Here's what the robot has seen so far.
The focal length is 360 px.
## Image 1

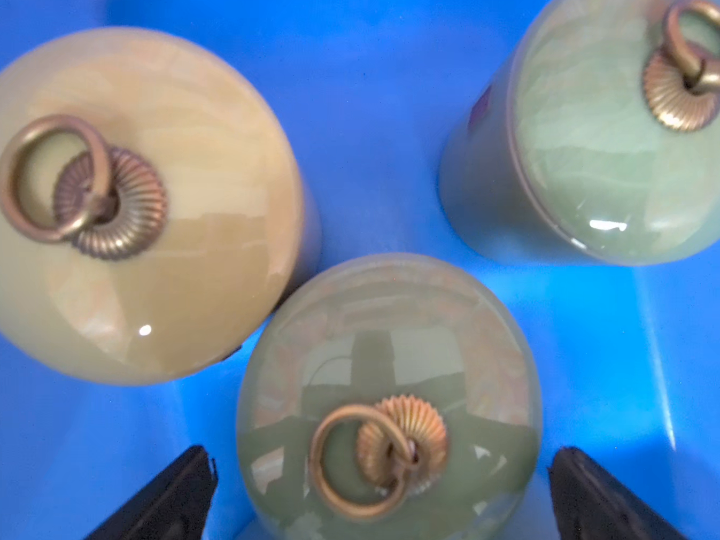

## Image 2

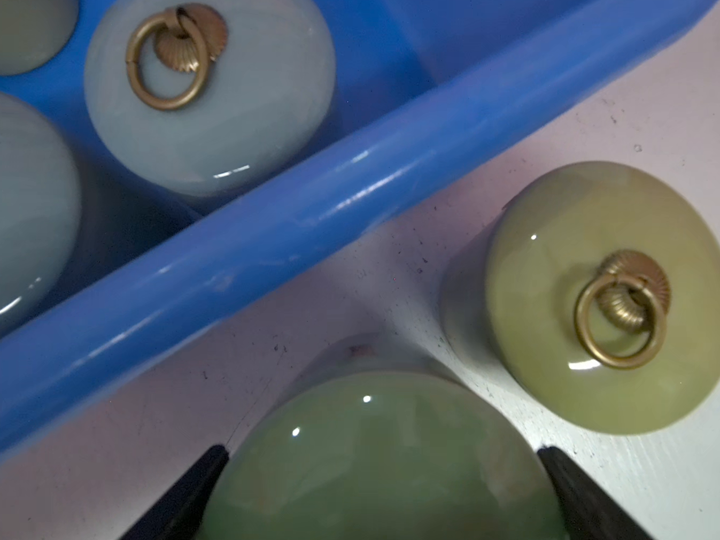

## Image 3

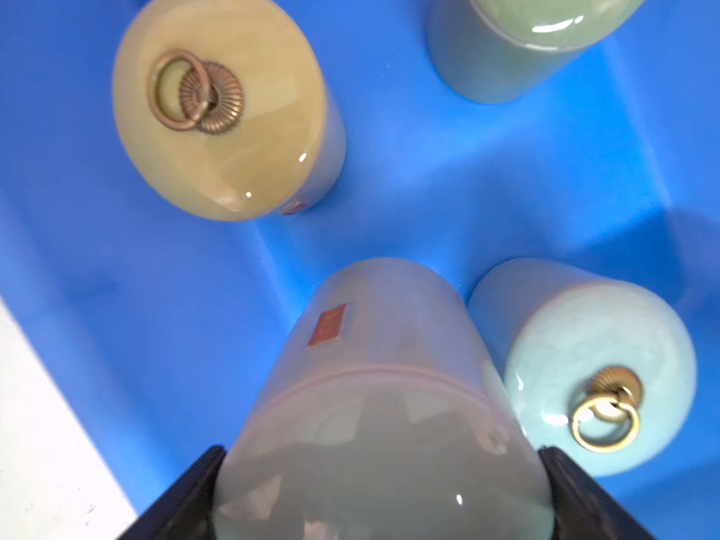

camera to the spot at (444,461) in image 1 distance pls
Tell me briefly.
About 84 mm.

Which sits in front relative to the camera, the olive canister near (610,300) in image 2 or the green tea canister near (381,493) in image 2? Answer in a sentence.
The green tea canister is the nearer one.

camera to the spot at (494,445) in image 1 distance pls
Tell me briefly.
87 mm, roughly.

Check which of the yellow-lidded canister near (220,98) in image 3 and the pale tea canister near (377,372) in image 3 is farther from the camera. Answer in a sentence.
That would be the yellow-lidded canister.

